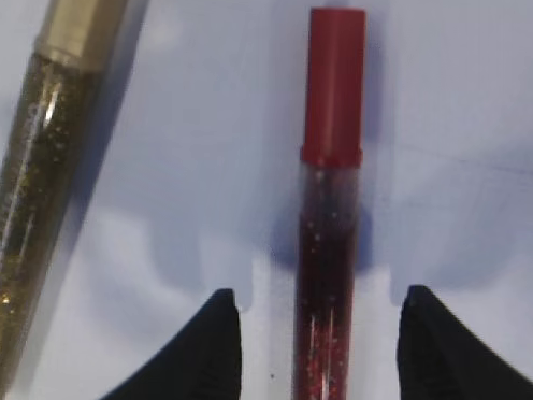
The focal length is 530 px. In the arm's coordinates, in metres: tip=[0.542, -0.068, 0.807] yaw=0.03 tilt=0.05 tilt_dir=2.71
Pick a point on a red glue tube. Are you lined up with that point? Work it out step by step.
Red glue tube: pixel (326, 309)
Going straight down, the gripper lands at: (317, 298)
Gap right in the image ≈ 0.002 m
Gap up in the image ≈ -0.003 m
Image right, in the arm's axes = (cos(yaw), sin(yaw)) = (cos(0.03), sin(0.03)) = (1.000, 0.030)
Image up, in the arm's axes = (-sin(yaw), cos(yaw)) = (-0.030, 1.000)
Move = gap right × image right + gap up × image up = 0.002 × (1.000, 0.030) + (-0.003) × (-0.030, 1.000) = (0.002, -0.003) m
Goal = tip + move = (0.542, -0.068) + (0.002, -0.003) = (0.544, -0.071) m
Distance to move = √(0.002² + (-0.003)²) = 0.004 m
Lined up (within 0.02 m)? 0.004 < 0.02, so yes
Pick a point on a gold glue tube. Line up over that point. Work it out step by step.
Gold glue tube: pixel (35, 212)
Going straight down, the gripper lands at: (317, 298)
Gap right in the image ≈ -0.062 m
Gap up in the image ≈ 0.020 m
Image right, in the arm's axes = (cos(yaw), sin(yaw)) = (cos(0.03), sin(0.03)) = (1.000, 0.030)
Image up, in the arm's axes = (-sin(yaw), cos(yaw)) = (-0.030, 1.000)
Move = gap right × image right + gap up × image up = -0.062 × (1.000, 0.030) + 0.020 × (-0.030, 1.000) = (-0.063, 0.018) m
Goal = tip + move = (0.542, -0.068) + (-0.063, 0.018) = (0.479, -0.050) m
Distance to move = √((-0.063)² + 0.018²) = 0.066 m
Lined up before moving (within 0.02 m)? 0.066 ≥ 0.02, so no
